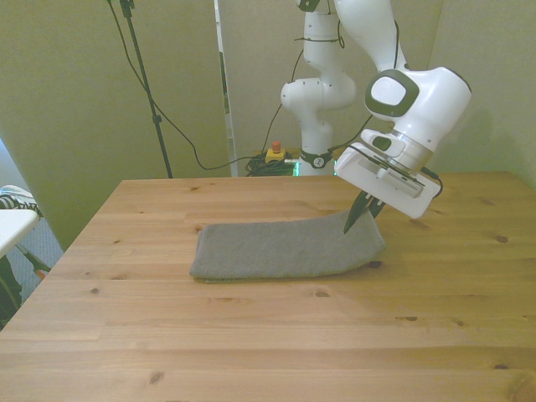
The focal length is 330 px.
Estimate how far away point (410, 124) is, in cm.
58.7
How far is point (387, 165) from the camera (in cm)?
61.7
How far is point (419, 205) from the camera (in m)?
0.643
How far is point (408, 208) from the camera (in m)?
0.646
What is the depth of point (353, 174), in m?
0.631
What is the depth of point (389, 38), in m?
0.715
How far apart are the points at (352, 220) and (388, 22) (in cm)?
42.4
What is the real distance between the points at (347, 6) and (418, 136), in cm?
32.6
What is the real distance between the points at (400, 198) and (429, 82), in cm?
21.2
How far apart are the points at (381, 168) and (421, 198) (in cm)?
10.0
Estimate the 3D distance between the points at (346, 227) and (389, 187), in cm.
11.8
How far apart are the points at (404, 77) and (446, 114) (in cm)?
10.2
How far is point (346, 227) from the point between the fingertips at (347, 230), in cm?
1.3
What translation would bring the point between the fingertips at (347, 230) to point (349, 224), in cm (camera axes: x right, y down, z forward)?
-0.1, -1.5, -1.7
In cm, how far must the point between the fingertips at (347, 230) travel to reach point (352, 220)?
3.0
